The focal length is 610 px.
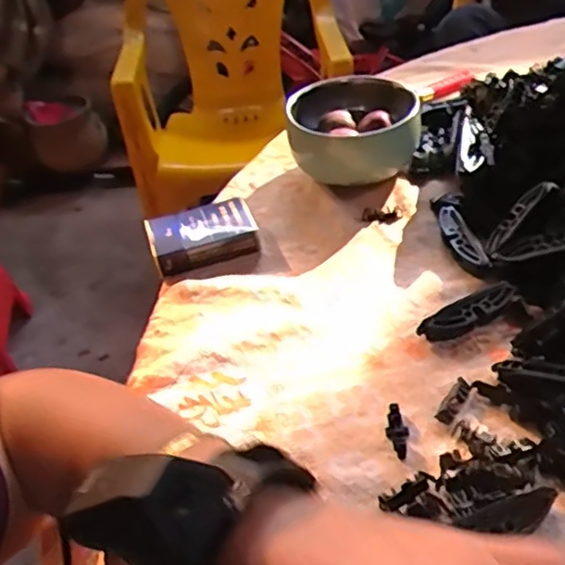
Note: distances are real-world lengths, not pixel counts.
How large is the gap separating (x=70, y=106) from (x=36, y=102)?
0.11 m

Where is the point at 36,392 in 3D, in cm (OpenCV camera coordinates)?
(-13.6, 6.0, 33.7)

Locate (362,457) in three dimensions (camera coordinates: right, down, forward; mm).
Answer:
(48, 104, 366)

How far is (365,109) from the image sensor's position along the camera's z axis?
1.875ft

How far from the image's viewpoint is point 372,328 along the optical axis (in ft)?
1.44

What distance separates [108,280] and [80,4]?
3.311 ft

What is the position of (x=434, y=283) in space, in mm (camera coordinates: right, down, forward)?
(117, 1, 464)

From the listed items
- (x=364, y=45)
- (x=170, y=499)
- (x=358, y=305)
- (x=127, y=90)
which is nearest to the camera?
(x=170, y=499)

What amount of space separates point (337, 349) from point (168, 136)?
1298 millimetres

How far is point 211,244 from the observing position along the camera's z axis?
0.51 m

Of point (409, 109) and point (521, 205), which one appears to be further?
point (409, 109)

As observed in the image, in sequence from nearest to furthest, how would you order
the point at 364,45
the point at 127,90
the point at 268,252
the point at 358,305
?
the point at 358,305 → the point at 268,252 → the point at 127,90 → the point at 364,45

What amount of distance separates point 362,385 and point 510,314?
0.400 ft

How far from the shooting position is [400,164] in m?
0.55

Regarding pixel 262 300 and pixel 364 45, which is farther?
pixel 364 45

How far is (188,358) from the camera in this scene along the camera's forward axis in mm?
430

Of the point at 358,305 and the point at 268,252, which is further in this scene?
the point at 268,252

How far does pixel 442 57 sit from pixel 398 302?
46.5cm

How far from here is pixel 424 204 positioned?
21.21 inches

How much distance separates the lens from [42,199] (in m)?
2.15

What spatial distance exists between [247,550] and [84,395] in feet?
0.48

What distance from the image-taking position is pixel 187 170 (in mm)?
1493

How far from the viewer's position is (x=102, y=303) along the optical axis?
1.65m
